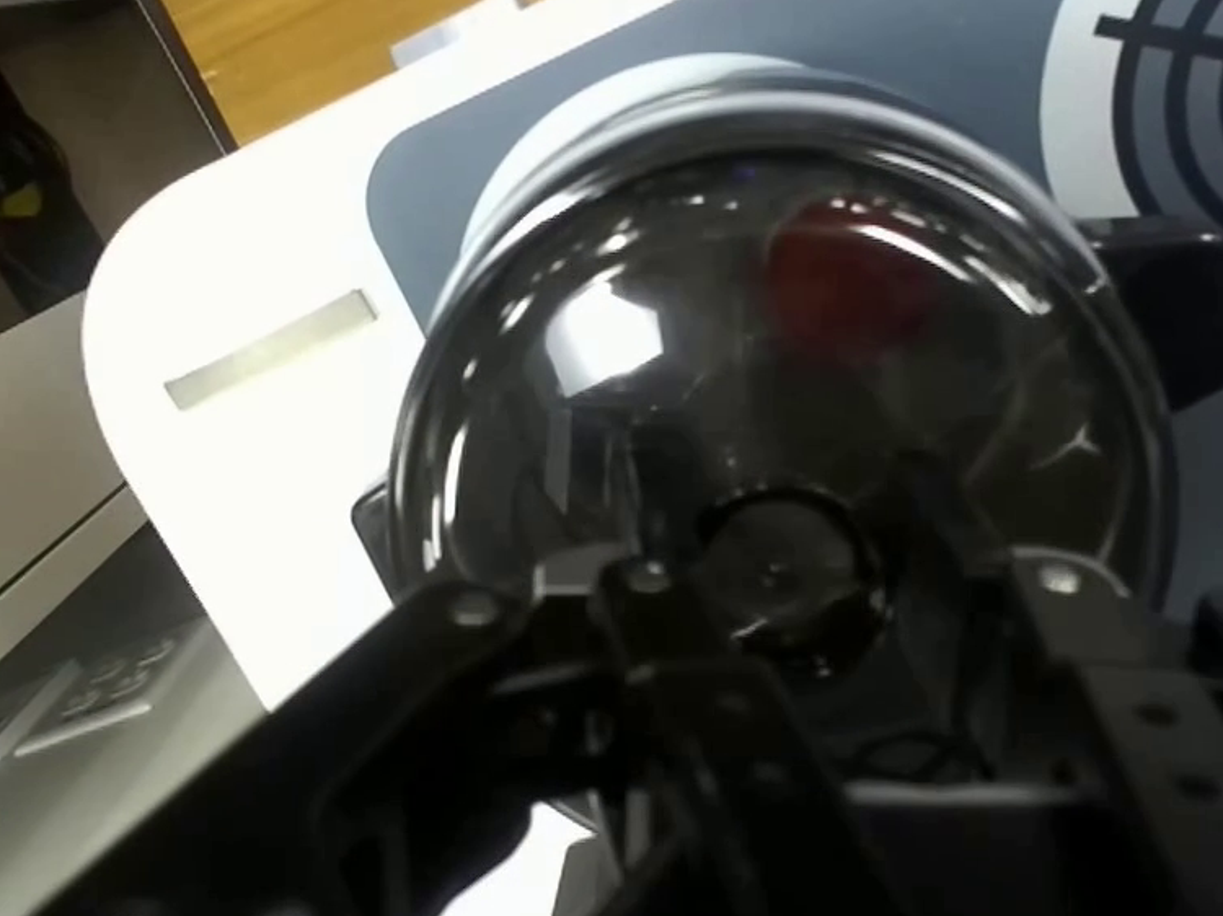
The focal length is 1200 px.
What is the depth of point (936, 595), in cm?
14.6
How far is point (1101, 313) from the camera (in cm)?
17.5
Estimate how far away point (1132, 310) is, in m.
0.195
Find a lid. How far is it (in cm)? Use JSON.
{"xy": [786, 380], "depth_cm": 17.8}
